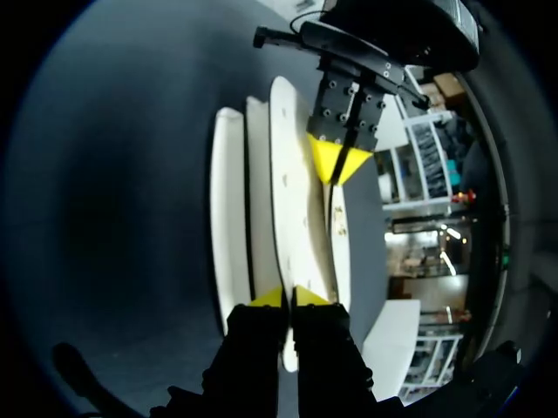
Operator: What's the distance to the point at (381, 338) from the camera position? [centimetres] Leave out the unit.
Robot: 37.8
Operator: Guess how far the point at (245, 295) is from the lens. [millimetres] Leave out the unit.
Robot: 132
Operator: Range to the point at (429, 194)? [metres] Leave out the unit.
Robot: 1.843
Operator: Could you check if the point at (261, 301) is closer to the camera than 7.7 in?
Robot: yes
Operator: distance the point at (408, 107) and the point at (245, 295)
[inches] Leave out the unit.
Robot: 127.1
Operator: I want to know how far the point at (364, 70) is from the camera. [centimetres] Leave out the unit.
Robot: 9.4
